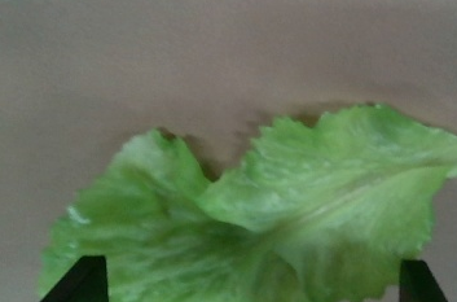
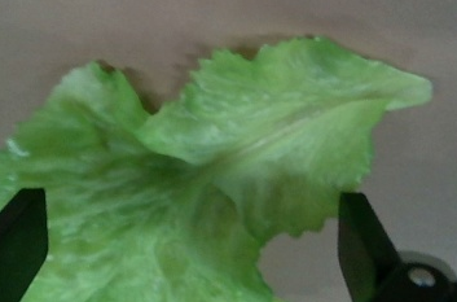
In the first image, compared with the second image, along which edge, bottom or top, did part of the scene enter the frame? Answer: top
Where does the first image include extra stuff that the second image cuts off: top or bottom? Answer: top
